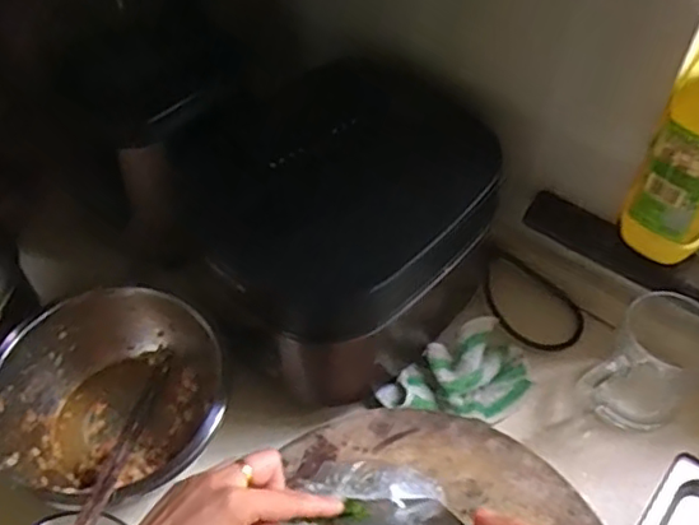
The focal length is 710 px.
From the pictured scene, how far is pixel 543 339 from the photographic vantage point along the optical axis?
2.441 ft

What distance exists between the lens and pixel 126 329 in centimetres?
71.0

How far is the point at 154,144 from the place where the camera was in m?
0.66

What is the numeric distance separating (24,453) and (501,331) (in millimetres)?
464

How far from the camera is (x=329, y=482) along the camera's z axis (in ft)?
1.69

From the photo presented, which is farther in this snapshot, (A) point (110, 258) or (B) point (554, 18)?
(A) point (110, 258)

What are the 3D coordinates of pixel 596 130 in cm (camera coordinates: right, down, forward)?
(22.1, -11.8, 64.4)

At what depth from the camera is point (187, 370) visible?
70.5 cm

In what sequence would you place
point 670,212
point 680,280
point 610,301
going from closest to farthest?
point 670,212 < point 680,280 < point 610,301

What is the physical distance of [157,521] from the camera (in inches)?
17.98

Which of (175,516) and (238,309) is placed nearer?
(175,516)

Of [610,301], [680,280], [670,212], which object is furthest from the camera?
[610,301]

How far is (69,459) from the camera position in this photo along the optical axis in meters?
0.66

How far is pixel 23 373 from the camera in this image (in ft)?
2.15

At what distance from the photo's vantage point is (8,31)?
71.2cm

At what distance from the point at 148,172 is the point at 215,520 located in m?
0.36

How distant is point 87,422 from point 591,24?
0.58 metres

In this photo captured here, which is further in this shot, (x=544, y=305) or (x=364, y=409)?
(x=544, y=305)

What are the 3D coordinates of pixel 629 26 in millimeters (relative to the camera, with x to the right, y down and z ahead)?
(230, -194, 590)

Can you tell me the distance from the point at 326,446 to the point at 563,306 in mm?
300

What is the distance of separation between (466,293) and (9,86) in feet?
1.73

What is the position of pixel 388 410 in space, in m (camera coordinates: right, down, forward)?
(0.036, 0.136, 0.652)

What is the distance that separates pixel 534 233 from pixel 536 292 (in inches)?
2.86
